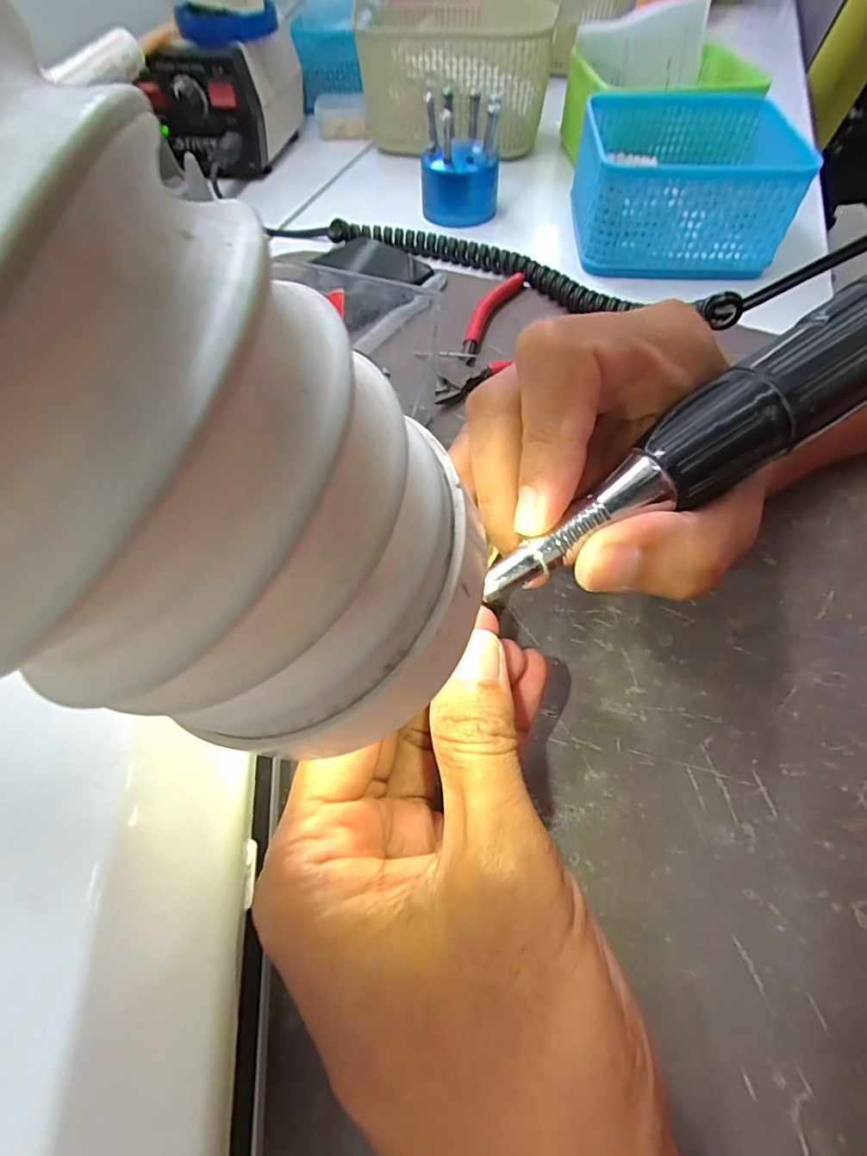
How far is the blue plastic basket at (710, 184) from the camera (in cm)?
36.1
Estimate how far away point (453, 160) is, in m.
0.359
